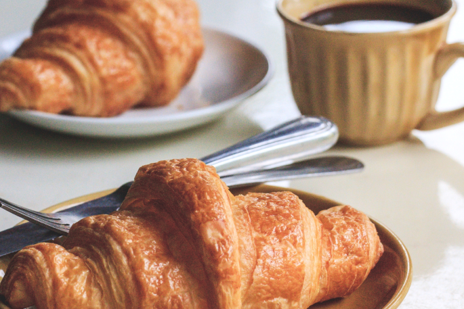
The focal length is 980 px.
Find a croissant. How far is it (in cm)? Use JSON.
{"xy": [192, 262], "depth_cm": 33.9}
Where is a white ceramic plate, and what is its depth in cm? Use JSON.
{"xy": [190, 106], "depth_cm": 53.6}
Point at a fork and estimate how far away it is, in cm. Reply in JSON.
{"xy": [229, 180], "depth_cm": 40.6}
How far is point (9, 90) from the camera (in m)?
0.48
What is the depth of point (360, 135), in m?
0.49
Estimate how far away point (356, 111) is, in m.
0.48
